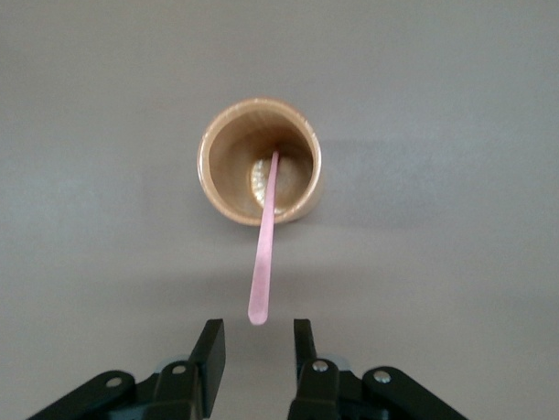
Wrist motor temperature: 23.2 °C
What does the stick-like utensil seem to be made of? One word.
Plastic
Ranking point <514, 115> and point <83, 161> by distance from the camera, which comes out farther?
Point <83, 161>.
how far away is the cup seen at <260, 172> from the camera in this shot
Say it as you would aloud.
Three hundred forty-three millimetres.
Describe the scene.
A tan, round container sits on a plain grey surface, seen from above, with a slim pink utensil leaning out over its rim. The two black fingers of a gripper reach in from the bottom edge. Nothing else is on the surface.
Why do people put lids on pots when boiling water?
A lid traps heat and steam, so the water boils faster.
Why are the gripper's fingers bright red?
The gripper's fingers aren't red; they're black.
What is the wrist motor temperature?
The wrist motor temperature is 23.2 °C.
